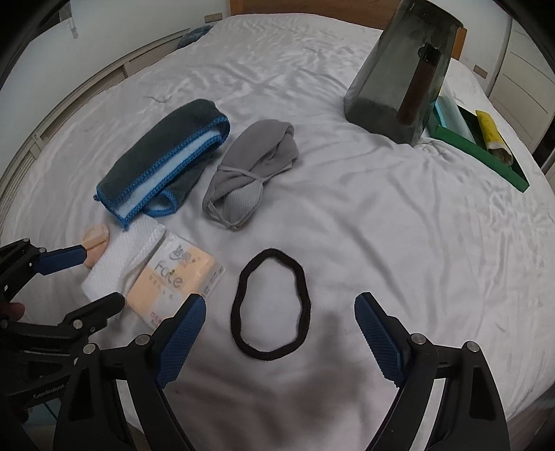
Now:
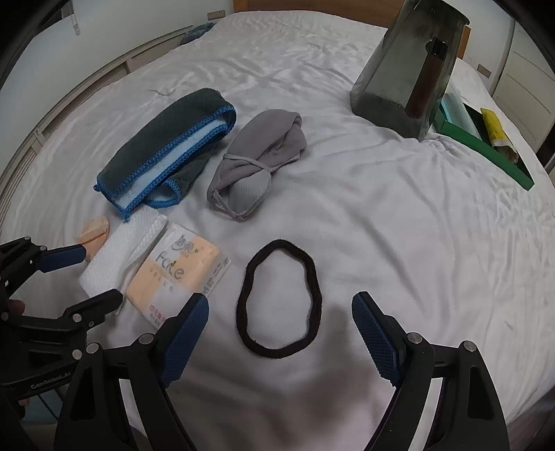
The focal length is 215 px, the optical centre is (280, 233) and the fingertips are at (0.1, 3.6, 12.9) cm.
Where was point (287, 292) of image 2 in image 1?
[278, 298]
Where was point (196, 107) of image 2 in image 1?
[191, 118]
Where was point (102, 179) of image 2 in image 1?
[101, 190]
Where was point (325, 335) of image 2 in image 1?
[314, 339]
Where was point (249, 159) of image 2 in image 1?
[242, 170]
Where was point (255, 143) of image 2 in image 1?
[248, 155]
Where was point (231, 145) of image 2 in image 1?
[225, 156]
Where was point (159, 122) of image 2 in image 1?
[155, 134]
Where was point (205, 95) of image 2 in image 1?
[199, 107]
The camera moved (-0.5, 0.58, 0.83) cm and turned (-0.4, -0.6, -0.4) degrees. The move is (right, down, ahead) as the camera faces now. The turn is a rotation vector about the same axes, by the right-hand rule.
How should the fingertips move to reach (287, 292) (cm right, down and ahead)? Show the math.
Match in image 1: (278, 298)
Lens distortion: small
Corrected for the turn = (278, 298) rotated by (0.4, 0.6, 0.4) degrees = (280, 296)
Parallax in x = 280 - 287 = -7 px, too small to triangulate
Depth by eye ~ 14.2 cm
Right of the camera = (x - centre x) * depth / focal length = (287 - 280) * 14.2 / 215 = 0.5 cm
Down from the camera = (y - centre y) * depth / focal length = (292 - 233) * 14.2 / 215 = 3.9 cm
Offset = (right, down, depth) - fingertips = (0.5, 3.9, 14.2) - (0.1, 3.6, 12.9) = (0.4, 0.3, 1.3) cm
If I closed now, would that point be between the fingertips? maybe
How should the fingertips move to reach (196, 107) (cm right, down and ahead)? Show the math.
Match in image 1: (191, 118)
Lens distortion: too large to triangulate
Depth by eye ~ 17.4 cm
Right of the camera ~ -8.4 cm
Down from the camera ~ -12.5 cm
Offset = (right, down, depth) - fingertips = (-8.4, -12.5, 17.4) - (0.1, 3.6, 12.9) = (-8.5, -16.1, 4.5) cm
If I closed now, would that point be between the fingertips? no
